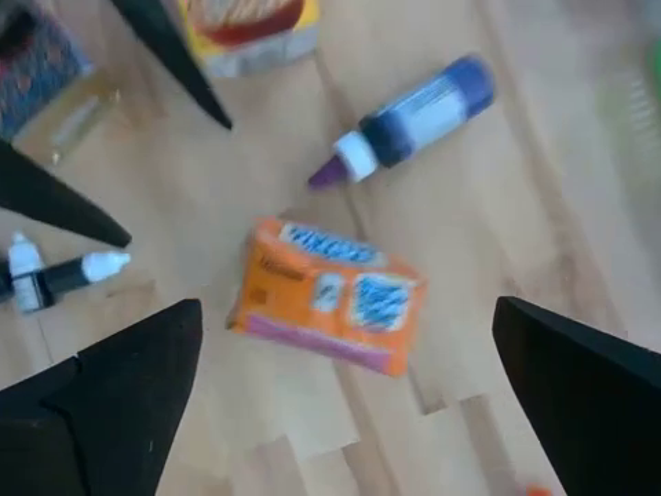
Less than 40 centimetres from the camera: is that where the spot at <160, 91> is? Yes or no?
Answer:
yes
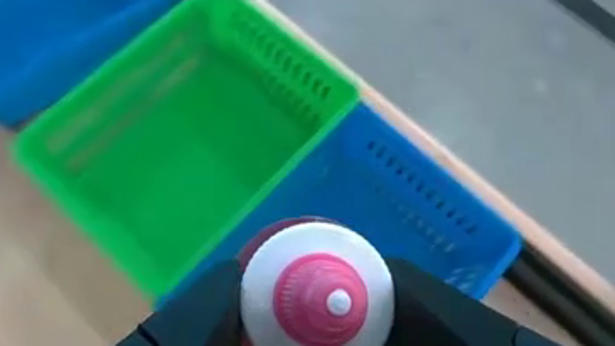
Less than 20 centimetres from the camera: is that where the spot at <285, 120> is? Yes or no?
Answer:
no
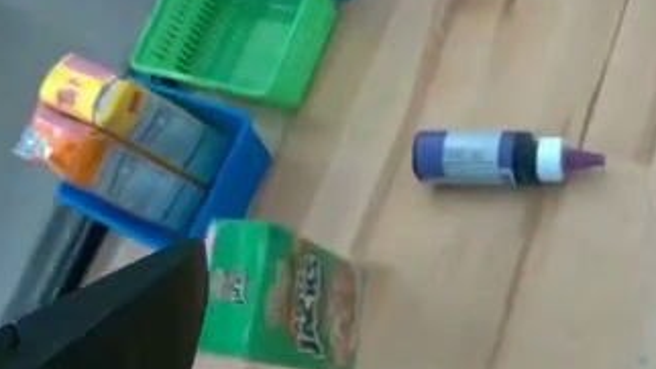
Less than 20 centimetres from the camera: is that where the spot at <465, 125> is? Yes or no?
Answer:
no
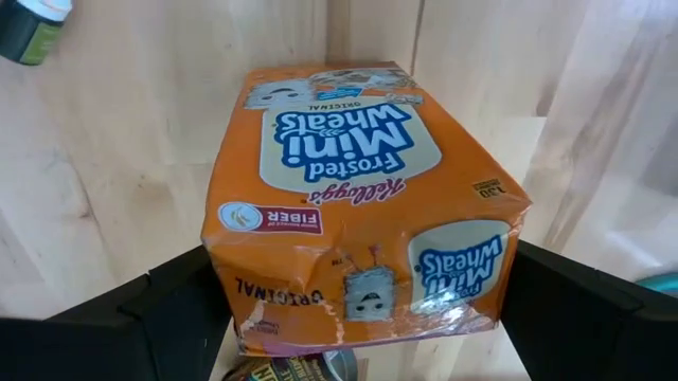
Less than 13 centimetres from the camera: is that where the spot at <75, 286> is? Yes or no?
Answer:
no
